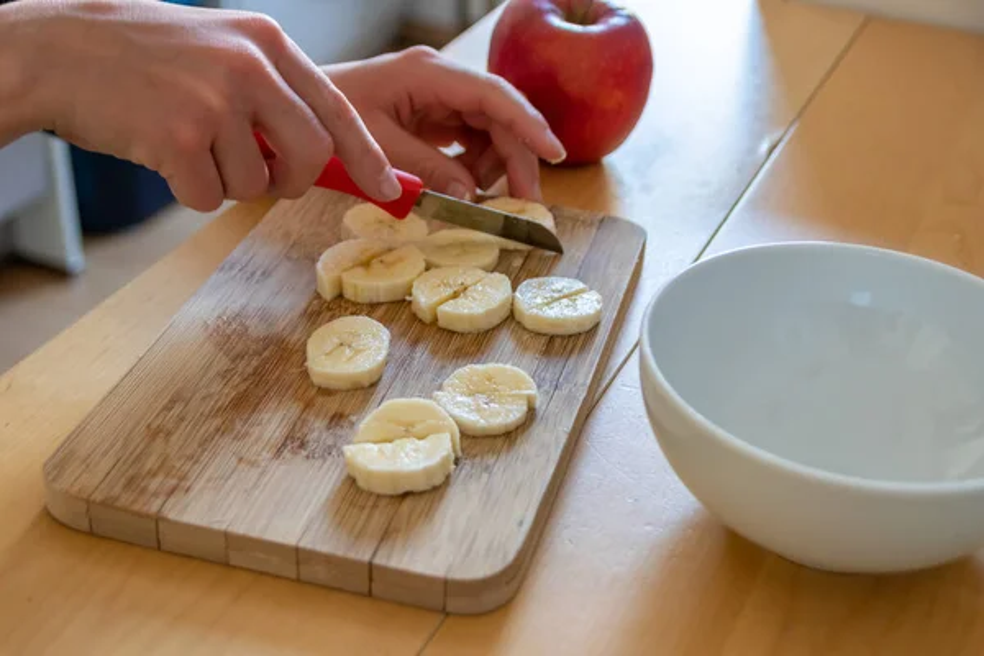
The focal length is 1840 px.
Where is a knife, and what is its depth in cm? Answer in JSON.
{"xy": [437, 207], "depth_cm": 67.7}
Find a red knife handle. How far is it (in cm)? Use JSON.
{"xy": [351, 187], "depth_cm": 66.2}
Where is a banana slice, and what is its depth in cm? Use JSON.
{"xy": [400, 464], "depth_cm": 56.4}
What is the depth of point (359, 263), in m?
0.67
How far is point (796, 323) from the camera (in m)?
0.61
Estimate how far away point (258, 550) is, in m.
0.55
